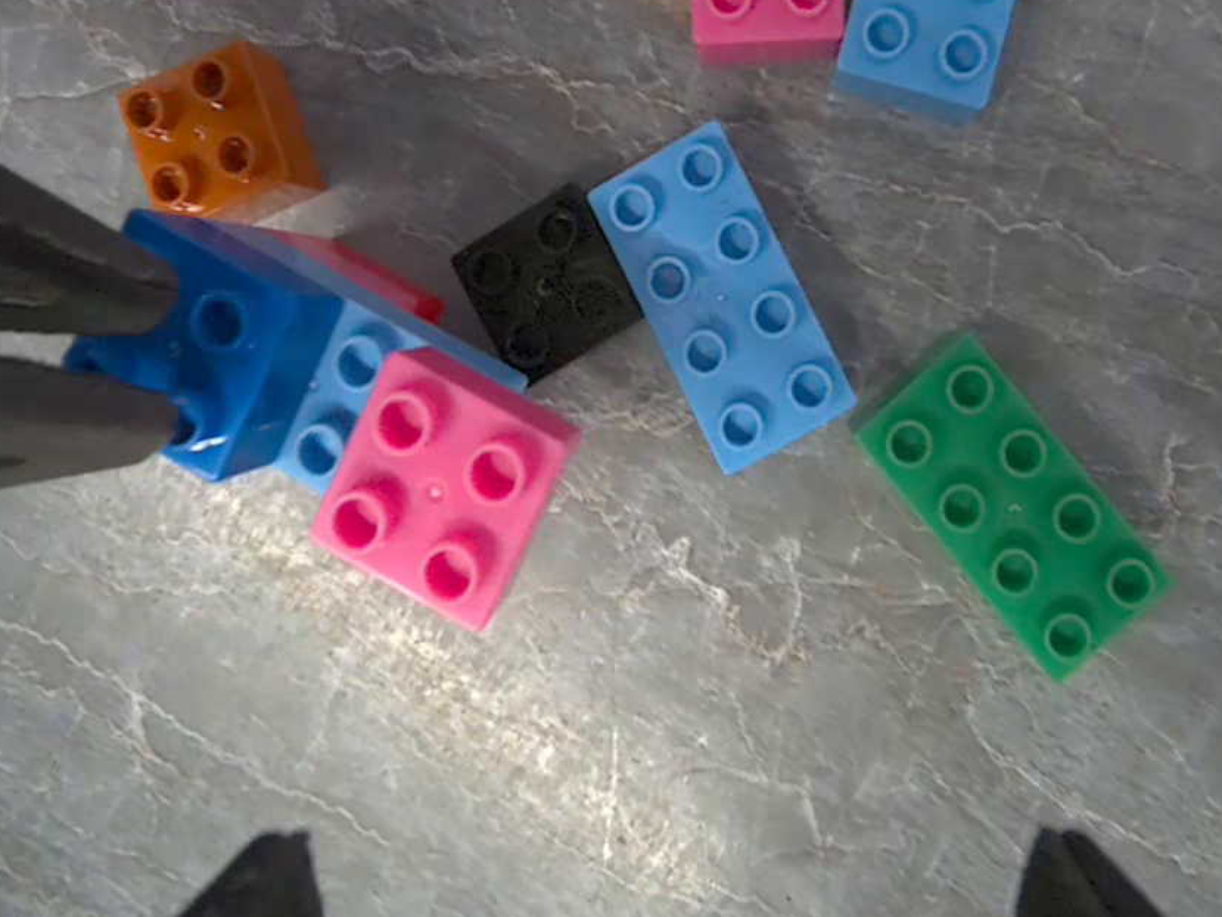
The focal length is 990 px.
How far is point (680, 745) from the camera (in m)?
0.230
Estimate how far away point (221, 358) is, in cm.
15.5
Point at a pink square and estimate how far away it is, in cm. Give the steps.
Pixel: (448, 466)
Edges: (393, 585), (492, 380)
Apparent span = sqrt((492 - 393)^2 + (585 - 380)^2) = 228 px
Physical span ≈ 3.4 cm
Depth = focal length * physical span / apparent span = 990 * 3.4 / 228 = 14.8 cm
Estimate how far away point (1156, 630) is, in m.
0.220
